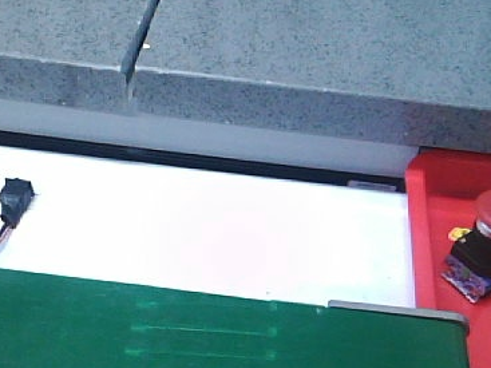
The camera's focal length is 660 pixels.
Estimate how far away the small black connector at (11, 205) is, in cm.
52.0
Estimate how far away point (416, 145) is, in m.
0.482
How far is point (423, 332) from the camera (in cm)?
36.2
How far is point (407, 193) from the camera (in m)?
0.490
